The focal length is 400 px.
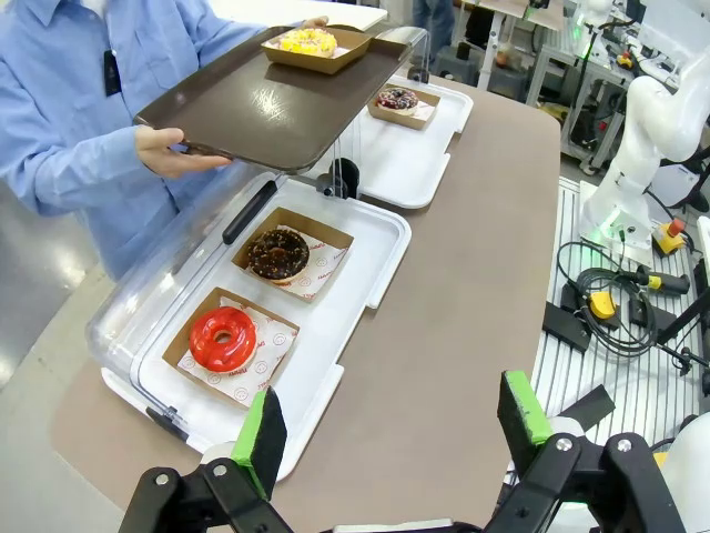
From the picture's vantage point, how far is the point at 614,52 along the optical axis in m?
1.923

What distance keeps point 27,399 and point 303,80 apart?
65.98 inches

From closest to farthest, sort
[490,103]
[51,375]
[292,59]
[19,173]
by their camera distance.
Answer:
[19,173]
[292,59]
[490,103]
[51,375]

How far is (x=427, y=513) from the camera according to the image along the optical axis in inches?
16.27

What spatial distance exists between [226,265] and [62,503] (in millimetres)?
1292

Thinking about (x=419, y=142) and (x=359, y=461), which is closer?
(x=359, y=461)

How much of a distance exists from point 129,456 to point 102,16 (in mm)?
641

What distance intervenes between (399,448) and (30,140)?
0.656m

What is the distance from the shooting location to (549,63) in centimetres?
287.1

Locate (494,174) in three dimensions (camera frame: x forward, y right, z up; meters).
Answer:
(0.774, 0.288, 0.198)

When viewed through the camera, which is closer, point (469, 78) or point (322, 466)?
point (322, 466)

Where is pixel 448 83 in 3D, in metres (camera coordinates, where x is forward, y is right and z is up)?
(0.997, 0.260, 0.513)

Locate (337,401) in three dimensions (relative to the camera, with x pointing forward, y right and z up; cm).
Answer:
(49.4, -2.0, -16.5)

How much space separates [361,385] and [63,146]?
553 millimetres

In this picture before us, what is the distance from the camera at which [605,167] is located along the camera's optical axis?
221.3 centimetres

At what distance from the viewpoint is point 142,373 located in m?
0.489

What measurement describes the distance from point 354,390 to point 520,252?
0.374 meters

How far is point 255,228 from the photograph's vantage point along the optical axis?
2.110ft

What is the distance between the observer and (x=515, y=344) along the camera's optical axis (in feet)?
1.809

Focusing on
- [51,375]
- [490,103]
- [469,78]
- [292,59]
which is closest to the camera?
[292,59]

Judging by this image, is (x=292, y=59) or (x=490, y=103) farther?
(x=490, y=103)

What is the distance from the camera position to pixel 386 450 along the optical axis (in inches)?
18.10

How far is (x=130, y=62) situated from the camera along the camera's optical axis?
0.510 meters
